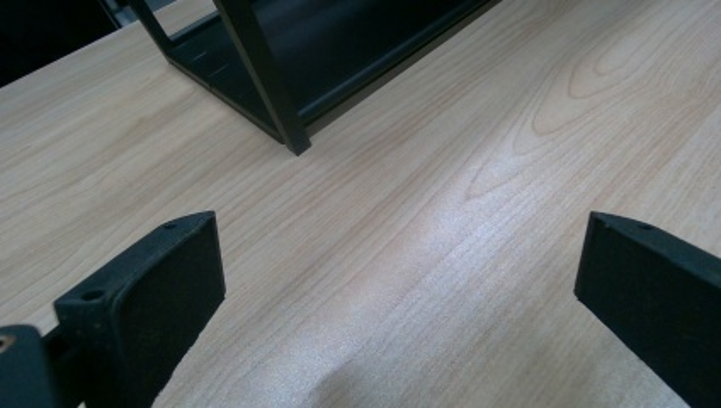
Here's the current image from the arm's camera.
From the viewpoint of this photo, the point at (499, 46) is 0.256 meters away.
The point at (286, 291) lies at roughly 0.168 meters from the camera.
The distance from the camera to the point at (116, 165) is 0.270 meters.
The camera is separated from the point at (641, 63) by 0.213 meters.
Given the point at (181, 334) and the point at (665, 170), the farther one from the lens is the point at (665, 170).
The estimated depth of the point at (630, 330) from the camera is 0.079 meters.
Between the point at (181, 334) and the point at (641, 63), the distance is 0.267 meters.
